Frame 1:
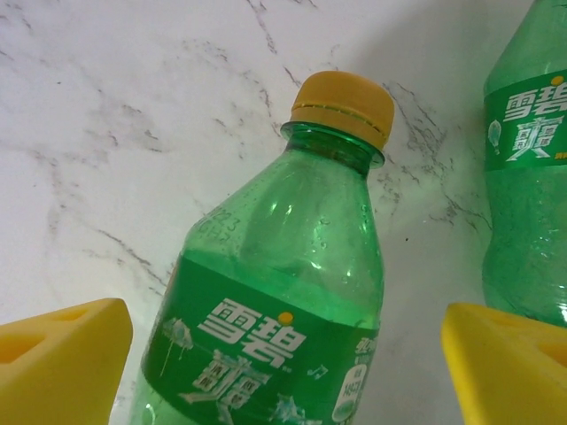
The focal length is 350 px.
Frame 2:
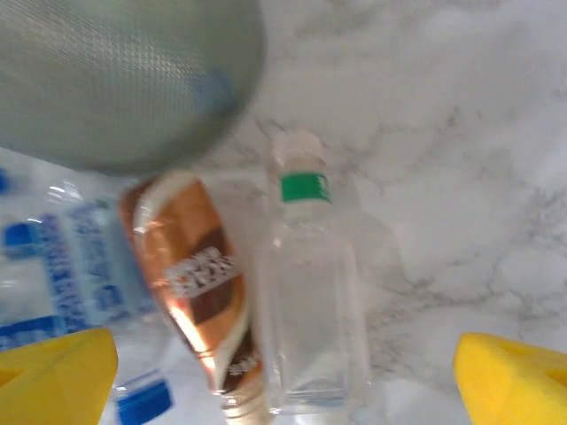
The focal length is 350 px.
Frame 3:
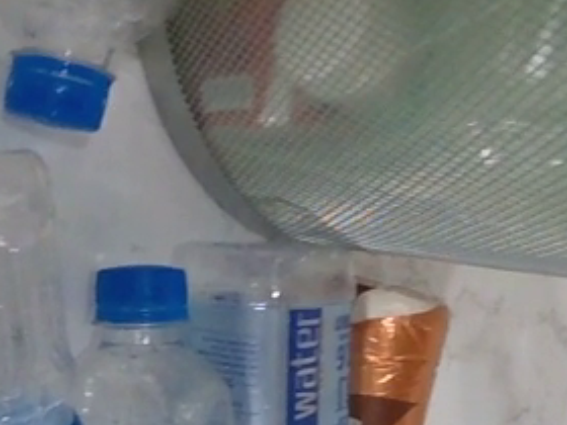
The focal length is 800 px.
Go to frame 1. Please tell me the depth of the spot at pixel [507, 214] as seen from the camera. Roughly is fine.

Looks like 133 mm.

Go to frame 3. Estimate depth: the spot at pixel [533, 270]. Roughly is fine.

It's roughly 275 mm from the lens.

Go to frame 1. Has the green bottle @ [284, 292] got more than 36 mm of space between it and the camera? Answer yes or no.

Yes.

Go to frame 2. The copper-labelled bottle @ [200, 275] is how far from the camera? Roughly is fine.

The depth is 201 mm.

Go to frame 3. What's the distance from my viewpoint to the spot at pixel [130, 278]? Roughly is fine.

I'd estimate 252 mm.

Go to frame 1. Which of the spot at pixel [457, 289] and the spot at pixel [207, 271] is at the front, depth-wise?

Going with the spot at pixel [207, 271].

